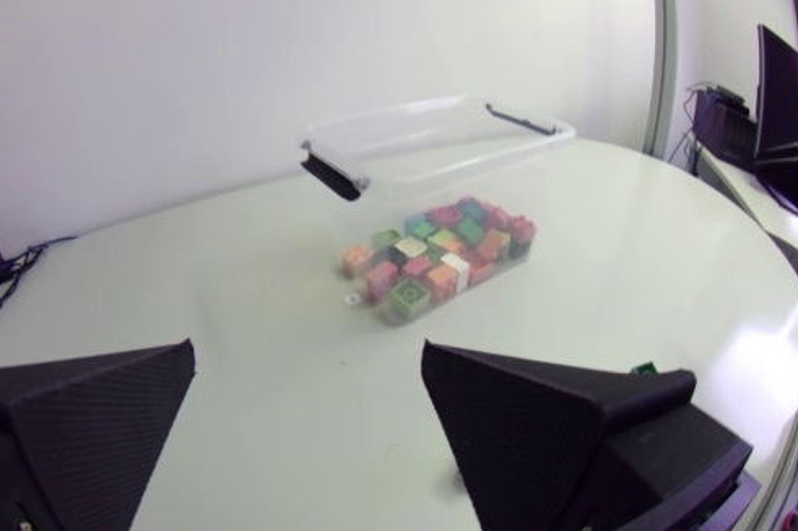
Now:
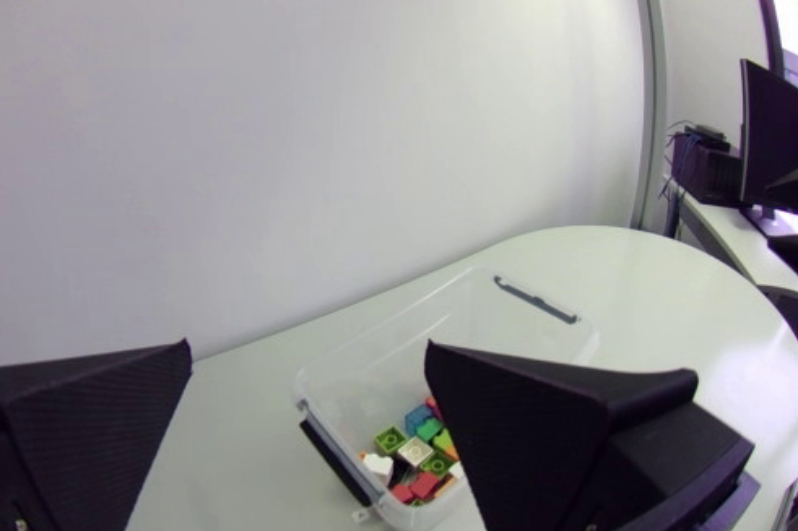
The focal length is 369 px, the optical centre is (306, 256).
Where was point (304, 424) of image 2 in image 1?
[305, 161]
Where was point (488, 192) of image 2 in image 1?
[500, 84]
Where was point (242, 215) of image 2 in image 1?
[274, 62]
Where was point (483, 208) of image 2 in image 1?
[496, 98]
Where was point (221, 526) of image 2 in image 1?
[218, 309]
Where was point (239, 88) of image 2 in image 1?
out of view
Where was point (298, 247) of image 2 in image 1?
[321, 97]
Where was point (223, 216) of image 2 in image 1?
[257, 62]
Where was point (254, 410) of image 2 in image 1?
[267, 224]
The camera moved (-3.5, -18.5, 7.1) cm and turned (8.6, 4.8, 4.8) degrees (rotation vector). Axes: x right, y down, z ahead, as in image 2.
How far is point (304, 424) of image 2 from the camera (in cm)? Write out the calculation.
Match in image 1: (305, 161)
Lens distortion: too large to triangulate
Depth by eye ≈ 29.7 cm
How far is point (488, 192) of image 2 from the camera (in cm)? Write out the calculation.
Match in image 1: (500, 84)
Lens distortion: too large to triangulate
Depth by eye ≈ 72.8 cm
